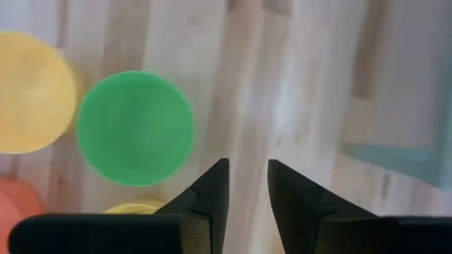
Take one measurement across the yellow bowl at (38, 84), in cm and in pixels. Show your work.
Actual size: about 10.7 cm
Edges: (38, 39), (38, 149)
Size in pixels = 149 - 39 = 110 px
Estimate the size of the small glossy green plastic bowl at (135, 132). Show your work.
Actual size: about 11.9 cm
Edges: (76, 128), (193, 128)
Size in pixels = 193 - 76 = 117 px
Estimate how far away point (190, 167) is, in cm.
28.7
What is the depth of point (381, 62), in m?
0.296
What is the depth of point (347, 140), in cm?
30.1
